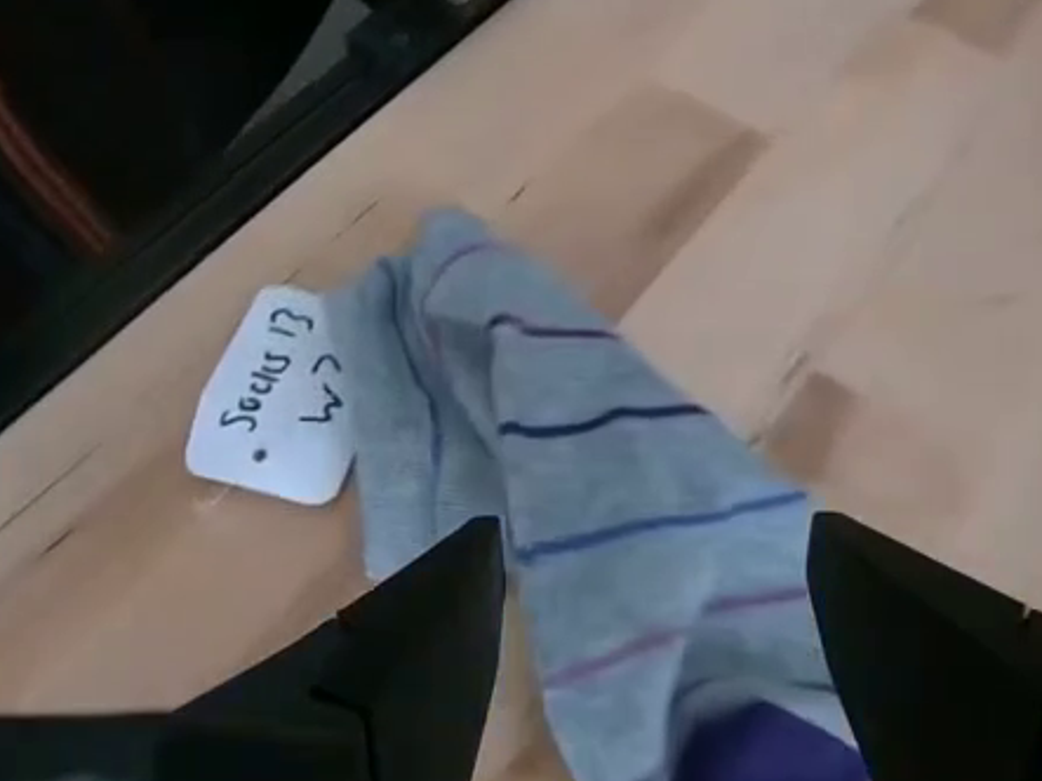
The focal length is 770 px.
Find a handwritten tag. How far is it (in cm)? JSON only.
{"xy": [274, 424], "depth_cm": 17.9}
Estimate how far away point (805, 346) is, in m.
0.195
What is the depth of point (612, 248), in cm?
20.8
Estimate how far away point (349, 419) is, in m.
0.181
